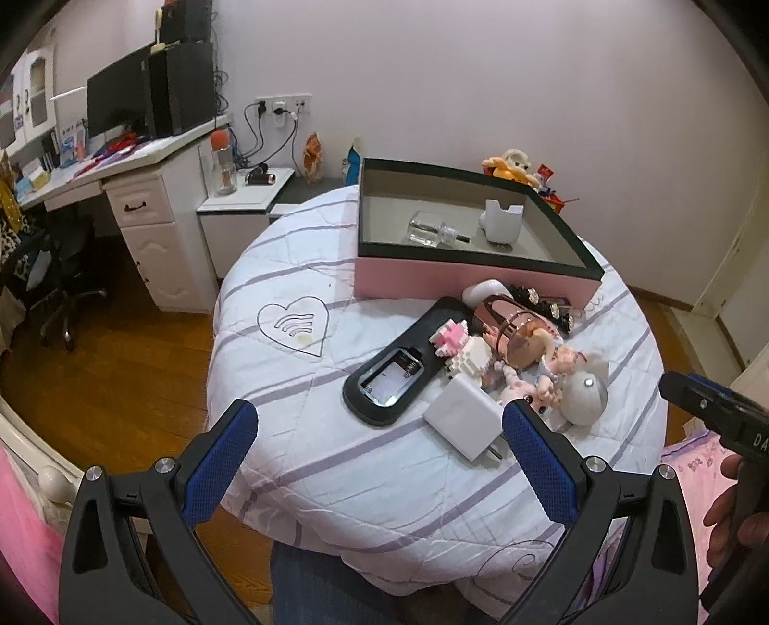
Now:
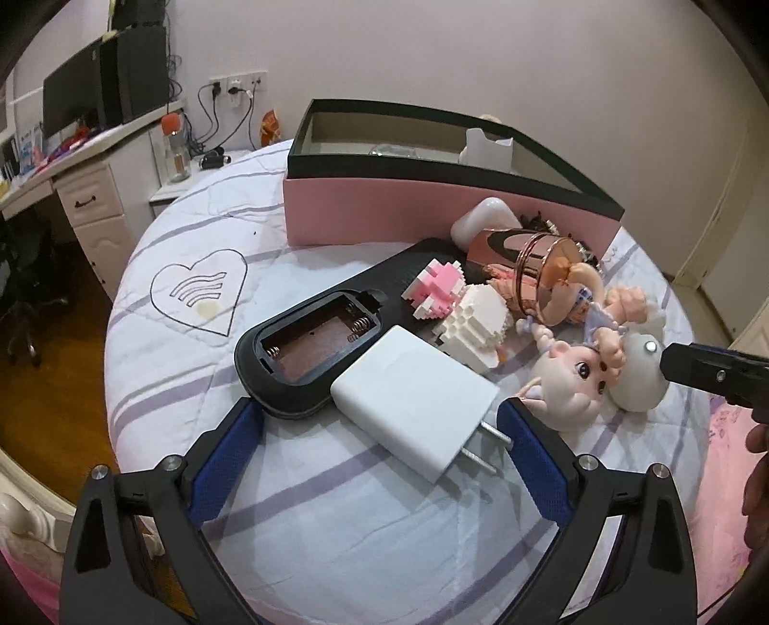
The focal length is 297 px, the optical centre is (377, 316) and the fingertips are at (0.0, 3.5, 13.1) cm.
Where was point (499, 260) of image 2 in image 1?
[491, 321]
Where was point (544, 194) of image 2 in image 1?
[534, 268]
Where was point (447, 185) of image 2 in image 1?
[463, 265]
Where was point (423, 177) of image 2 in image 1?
[447, 259]
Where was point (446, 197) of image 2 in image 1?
[461, 271]
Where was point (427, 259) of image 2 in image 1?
[445, 317]
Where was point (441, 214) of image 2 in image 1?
[456, 281]
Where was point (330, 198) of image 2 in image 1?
[385, 271]
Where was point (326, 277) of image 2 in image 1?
[381, 325]
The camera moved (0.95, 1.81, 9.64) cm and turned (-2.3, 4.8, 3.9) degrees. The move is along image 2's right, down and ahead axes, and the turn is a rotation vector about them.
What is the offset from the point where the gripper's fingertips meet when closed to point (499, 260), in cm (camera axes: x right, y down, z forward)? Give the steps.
In image 1: (491, 321)
Lens distortion: too large to triangulate
Estimated depth ~ 13.9 cm
Right of the camera ~ 6.1 cm
Down from the camera ~ -2.8 cm
From the fingertips = (right, down, depth) - fingertips = (6.1, -2.8, 13.9) - (0.0, 3.5, 13.1) = (6.1, -6.3, 0.8) cm
Is that point where the fingertips would close? no
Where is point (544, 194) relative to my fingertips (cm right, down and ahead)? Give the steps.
In image 1: (534, 268)
Lens distortion: too large to triangulate
Estimated depth ~ 17.2 cm
Right of the camera ~ 11.7 cm
Down from the camera ~ -8.5 cm
From the fingertips = (right, down, depth) - fingertips = (11.7, -8.5, 17.2) - (0.0, 3.5, 13.1) = (11.7, -12.0, 4.1) cm
Is that point where the fingertips would close? no
